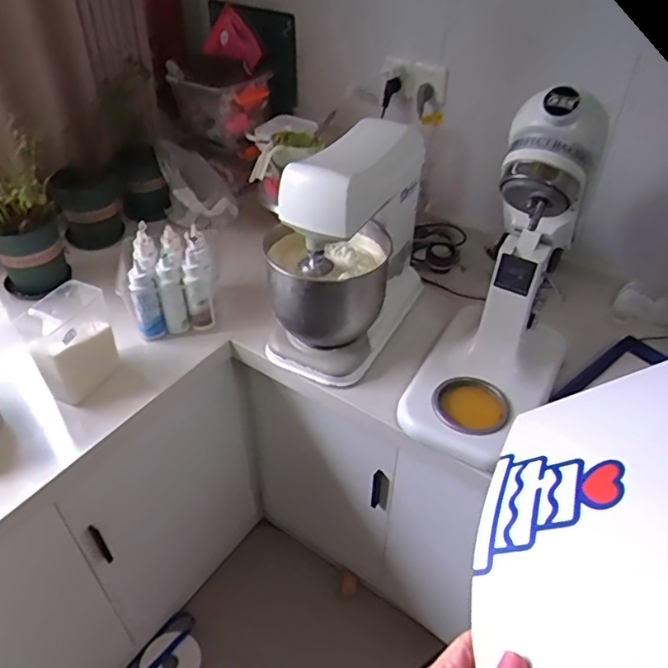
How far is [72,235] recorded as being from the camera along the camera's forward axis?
1.430 metres

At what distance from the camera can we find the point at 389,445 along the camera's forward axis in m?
1.098

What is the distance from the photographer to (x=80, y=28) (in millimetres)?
1355

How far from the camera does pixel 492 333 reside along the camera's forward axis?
1.048 m

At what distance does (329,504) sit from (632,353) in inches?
29.64

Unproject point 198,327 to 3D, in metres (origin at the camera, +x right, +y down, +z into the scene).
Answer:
(-0.285, -0.013, 1.210)

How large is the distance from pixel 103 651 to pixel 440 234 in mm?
1318

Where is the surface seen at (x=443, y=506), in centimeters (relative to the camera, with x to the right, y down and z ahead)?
(21.1, 33.3, 111.0)

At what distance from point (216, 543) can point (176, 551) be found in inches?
4.07

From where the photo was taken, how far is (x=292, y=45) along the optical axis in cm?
143.3

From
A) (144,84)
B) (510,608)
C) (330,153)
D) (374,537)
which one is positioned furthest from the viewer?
(144,84)

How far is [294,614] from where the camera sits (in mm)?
1535

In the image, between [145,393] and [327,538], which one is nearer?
[145,393]

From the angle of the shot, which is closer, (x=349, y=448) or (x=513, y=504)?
(x=513, y=504)

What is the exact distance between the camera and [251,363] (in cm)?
119.5

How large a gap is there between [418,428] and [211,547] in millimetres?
829

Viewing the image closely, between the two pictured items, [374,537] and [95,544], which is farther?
[374,537]

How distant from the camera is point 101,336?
1047 mm

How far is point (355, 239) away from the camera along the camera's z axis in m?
1.114

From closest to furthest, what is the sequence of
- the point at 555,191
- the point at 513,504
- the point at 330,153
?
the point at 513,504
the point at 555,191
the point at 330,153

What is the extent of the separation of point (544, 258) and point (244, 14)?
96.5 cm

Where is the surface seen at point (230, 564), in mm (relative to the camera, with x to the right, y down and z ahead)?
(-283, 630, 1572)

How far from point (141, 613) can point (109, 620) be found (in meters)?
0.083
